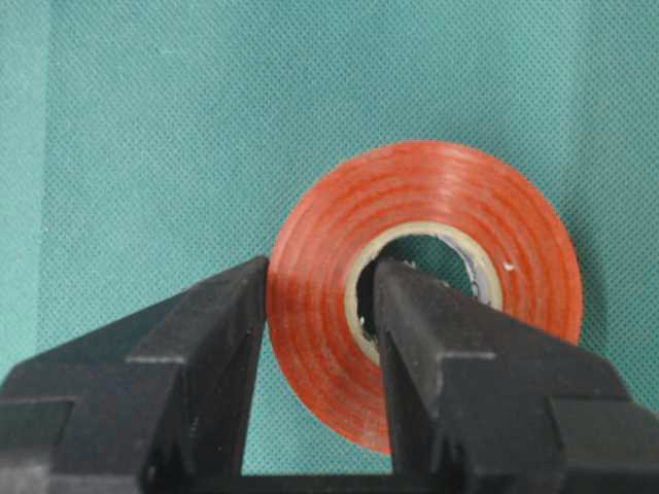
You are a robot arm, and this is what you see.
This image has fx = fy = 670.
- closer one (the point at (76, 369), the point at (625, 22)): point at (76, 369)
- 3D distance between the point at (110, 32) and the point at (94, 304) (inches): 2.7
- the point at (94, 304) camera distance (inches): 6.6
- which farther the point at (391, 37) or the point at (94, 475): point at (391, 37)
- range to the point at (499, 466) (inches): 3.0
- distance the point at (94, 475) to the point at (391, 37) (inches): 4.9
